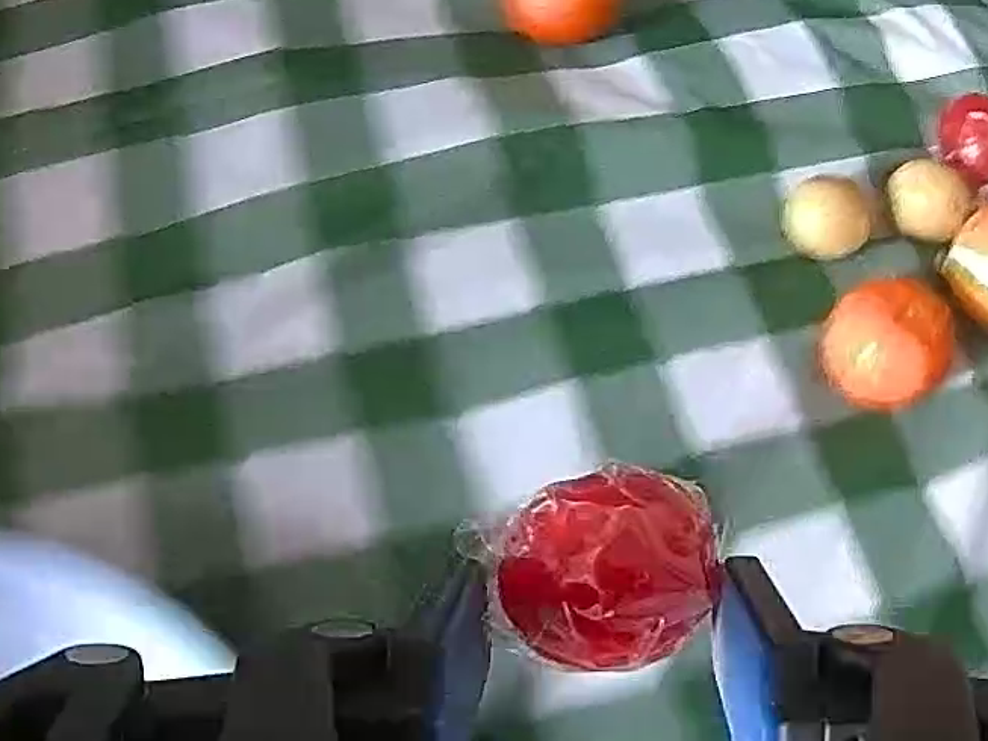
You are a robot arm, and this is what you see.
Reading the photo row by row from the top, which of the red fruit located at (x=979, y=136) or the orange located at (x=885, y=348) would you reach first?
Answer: The red fruit.
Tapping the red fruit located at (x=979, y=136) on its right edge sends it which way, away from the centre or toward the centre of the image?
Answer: Toward the centre.
